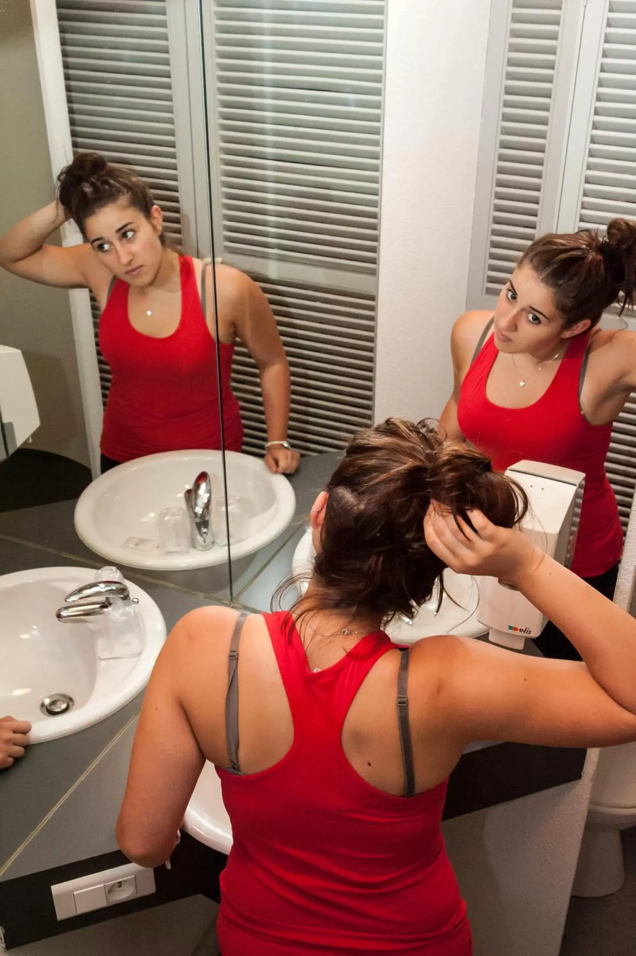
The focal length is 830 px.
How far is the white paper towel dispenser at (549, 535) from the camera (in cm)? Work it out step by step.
Opposite edges: (551, 465), (503, 646)
Real size ≈ 32.3 cm
Apparent size = √((551 − 503)² + (646 − 465)²) = 187 px
Distance = focal length × real size / apparent size = 830 × 32.3 / 187 = 143.4 cm
